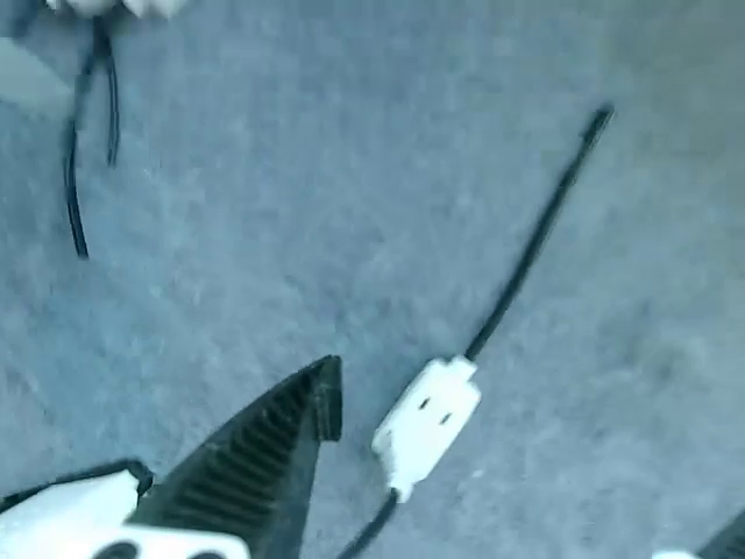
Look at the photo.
### How far does the camera sit from the white outlet socket, in inches?
Roughly 9 inches from the viewpoint.

